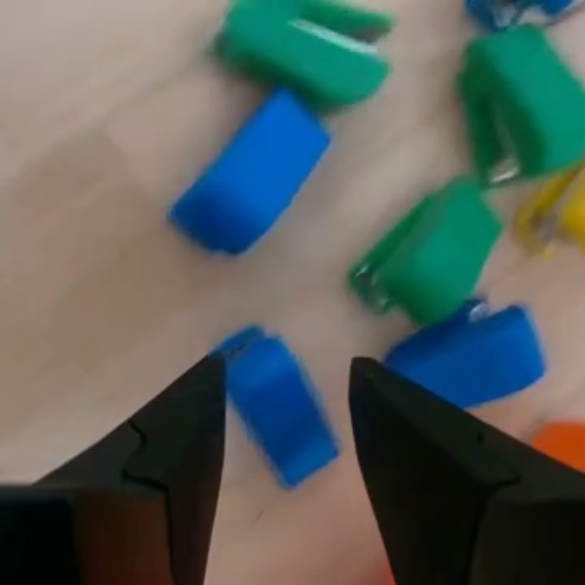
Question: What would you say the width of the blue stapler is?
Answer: The true width of the blue stapler is 1.8 cm.

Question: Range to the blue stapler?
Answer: The distance from the camera to the blue stapler is 11.9 cm.

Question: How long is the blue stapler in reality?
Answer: End to end, the blue stapler spans about 3.9 cm.

